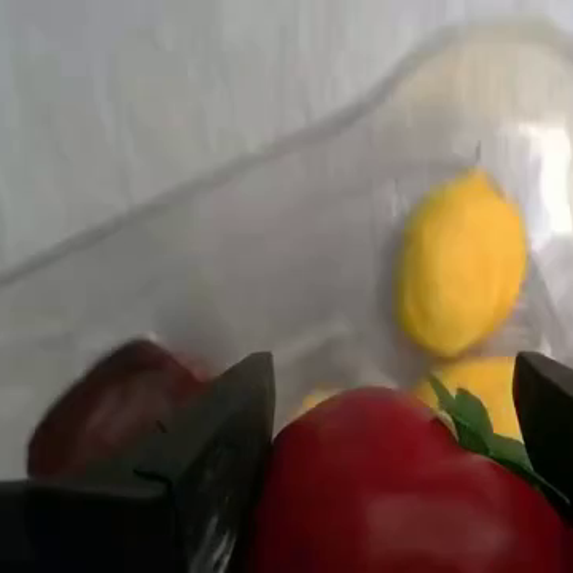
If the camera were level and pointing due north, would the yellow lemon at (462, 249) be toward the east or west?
east
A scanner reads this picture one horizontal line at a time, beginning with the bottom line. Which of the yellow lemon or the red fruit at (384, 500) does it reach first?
the red fruit
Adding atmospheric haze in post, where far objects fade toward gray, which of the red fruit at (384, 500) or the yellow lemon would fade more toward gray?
the yellow lemon
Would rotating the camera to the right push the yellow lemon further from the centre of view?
no
